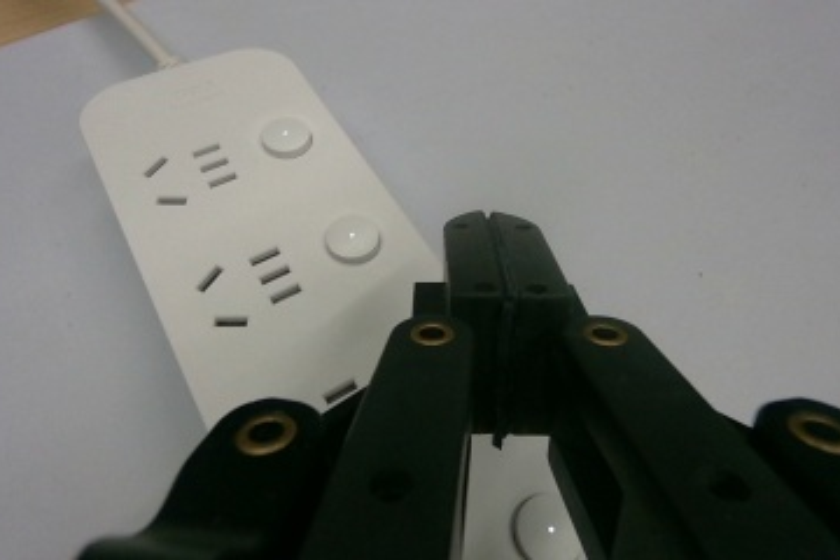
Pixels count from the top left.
The power strip at x=178, y=234 is approximately 67 millimeters in width.
The power strip at x=178, y=234 is at a depth of 133 millimeters.
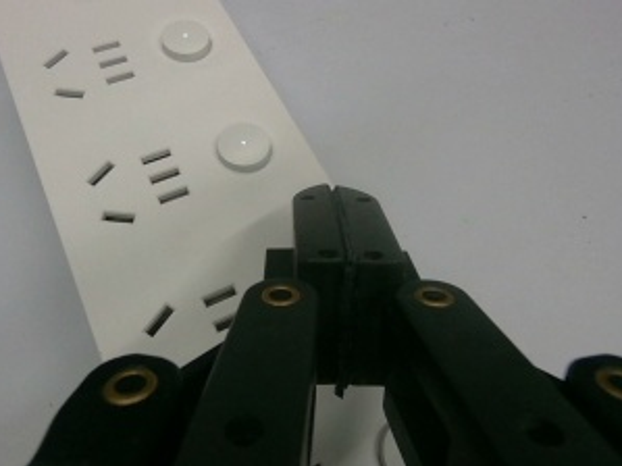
The round white button at x=244, y=146 is approximately 14 millimeters in width.
The round white button at x=244, y=146 is at a depth of 120 millimeters.
